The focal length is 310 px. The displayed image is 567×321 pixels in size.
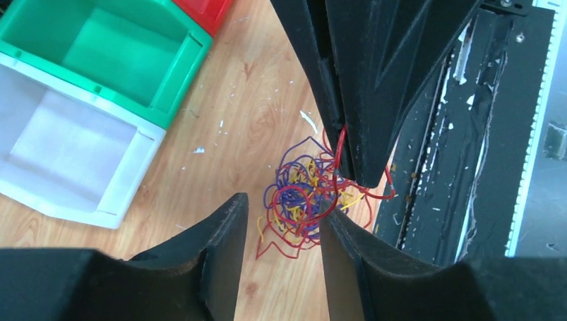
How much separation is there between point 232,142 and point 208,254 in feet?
0.981

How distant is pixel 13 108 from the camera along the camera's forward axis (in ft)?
1.129

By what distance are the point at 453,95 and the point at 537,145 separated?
4.63 inches

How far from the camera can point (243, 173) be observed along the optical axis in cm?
36.5

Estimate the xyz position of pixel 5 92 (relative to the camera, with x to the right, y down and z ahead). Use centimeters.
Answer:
(-30.0, -7.3, 32.7)

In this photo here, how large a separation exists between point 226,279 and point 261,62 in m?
0.330

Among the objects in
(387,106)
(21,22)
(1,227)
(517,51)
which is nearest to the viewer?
(387,106)

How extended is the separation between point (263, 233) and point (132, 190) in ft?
0.499

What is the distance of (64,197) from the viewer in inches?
12.59

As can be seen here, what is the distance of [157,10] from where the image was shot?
1.073ft

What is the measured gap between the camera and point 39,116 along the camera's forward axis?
369 millimetres

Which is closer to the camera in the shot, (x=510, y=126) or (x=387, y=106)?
(x=387, y=106)

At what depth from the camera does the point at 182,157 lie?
0.367 m

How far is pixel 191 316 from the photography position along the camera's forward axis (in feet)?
0.207

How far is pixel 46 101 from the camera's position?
1.221 ft

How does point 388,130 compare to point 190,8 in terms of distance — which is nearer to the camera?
point 388,130

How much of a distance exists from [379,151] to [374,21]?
4.2cm

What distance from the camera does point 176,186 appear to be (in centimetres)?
36.2

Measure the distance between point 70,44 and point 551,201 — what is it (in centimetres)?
62.0

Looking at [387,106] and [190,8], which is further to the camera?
[190,8]

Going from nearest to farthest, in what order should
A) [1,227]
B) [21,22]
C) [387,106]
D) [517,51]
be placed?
1. [387,106]
2. [21,22]
3. [1,227]
4. [517,51]

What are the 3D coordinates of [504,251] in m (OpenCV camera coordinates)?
(0.259, 0.107, 0.351)

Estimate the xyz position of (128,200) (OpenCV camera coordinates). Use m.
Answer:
(-0.169, 0.043, 0.329)
